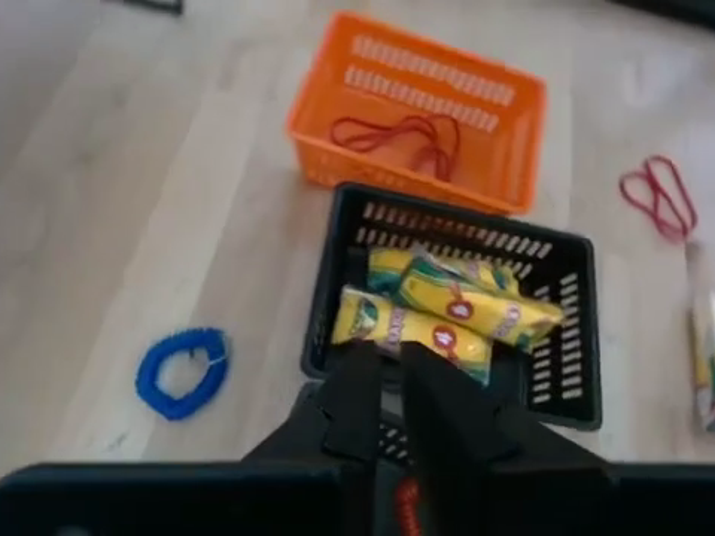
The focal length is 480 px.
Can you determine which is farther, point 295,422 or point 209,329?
point 209,329

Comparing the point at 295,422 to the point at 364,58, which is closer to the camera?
the point at 295,422

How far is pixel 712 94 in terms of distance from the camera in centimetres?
44.9

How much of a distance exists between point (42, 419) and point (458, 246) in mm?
253

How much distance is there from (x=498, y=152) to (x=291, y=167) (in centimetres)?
15.1

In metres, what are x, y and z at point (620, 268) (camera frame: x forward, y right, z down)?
(0.353, 0.189, 0.001)

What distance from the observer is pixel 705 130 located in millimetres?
428

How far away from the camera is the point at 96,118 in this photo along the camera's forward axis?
12.68 inches

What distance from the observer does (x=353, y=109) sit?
36.0 centimetres

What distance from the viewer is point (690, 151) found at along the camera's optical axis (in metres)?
0.413

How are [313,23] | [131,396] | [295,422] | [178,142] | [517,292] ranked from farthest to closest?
[313,23]
[178,142]
[517,292]
[131,396]
[295,422]

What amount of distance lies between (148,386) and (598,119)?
15.61 inches

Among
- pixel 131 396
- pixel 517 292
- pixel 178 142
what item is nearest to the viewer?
pixel 131 396

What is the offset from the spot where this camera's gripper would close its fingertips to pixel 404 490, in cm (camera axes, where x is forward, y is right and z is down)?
(14.8, 1.8, 9.9)

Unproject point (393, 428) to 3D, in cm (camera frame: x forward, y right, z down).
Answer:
(23.8, 1.8, 7.9)

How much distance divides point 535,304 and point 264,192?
0.185 meters

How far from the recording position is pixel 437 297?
266mm

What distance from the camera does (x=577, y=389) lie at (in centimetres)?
26.2

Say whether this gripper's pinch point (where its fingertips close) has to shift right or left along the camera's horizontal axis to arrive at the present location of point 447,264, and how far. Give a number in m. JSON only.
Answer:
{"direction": "right", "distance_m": 0.046}

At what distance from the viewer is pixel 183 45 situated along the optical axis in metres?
0.361

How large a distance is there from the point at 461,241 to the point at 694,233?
8.37 inches

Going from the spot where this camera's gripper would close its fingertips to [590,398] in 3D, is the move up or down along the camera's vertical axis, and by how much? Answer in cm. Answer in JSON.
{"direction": "down", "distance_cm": 4.7}

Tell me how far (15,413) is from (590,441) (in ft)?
1.076

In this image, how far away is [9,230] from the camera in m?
0.281

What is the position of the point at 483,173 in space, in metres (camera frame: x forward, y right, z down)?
(0.360, 0.093, -0.070)

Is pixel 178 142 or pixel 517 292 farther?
pixel 178 142

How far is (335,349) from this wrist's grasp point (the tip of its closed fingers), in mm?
175
